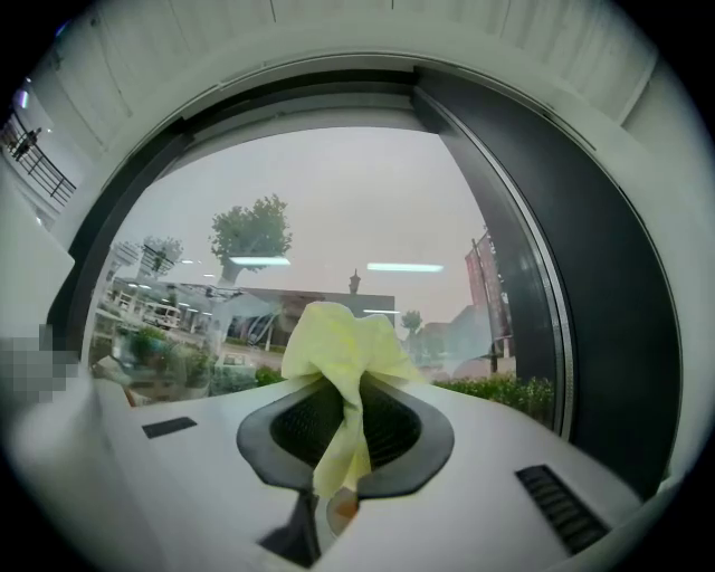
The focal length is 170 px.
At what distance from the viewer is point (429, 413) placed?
0.046 m

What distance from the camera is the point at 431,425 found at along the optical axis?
1.57 inches
